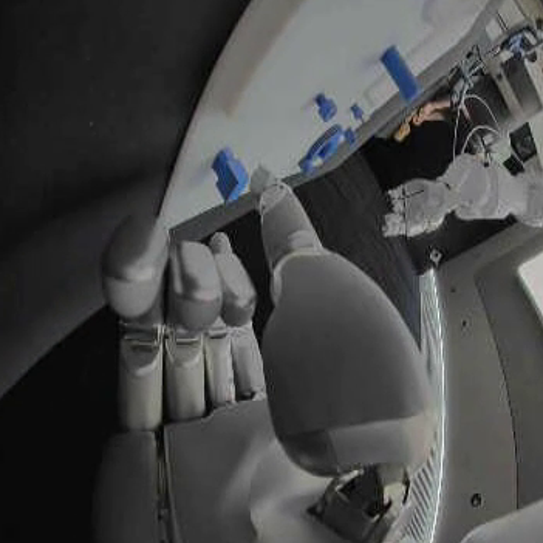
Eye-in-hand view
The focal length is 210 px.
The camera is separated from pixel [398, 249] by 208.0 cm.
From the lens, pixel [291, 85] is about 9.7 cm away.
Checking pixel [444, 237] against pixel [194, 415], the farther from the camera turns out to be pixel [444, 237].
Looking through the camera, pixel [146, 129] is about 7.9 cm away.
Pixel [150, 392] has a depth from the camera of 7.0 cm.
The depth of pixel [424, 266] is 249.8 cm.
